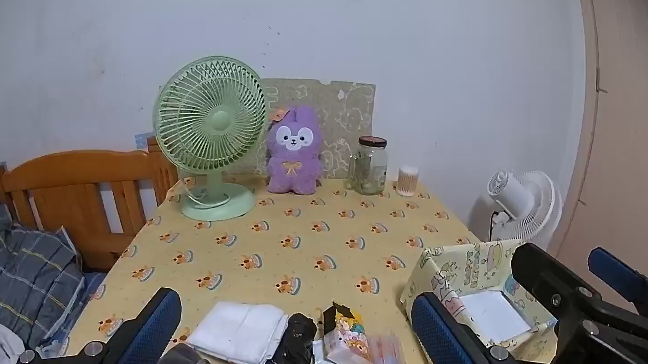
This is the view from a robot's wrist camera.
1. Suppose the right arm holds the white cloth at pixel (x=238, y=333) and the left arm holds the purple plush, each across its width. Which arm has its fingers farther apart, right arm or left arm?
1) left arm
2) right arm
1
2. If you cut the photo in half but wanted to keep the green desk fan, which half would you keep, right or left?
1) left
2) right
1
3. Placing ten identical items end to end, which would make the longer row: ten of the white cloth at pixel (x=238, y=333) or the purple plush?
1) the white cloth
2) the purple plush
2
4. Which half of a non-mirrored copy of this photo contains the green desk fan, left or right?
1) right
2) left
2
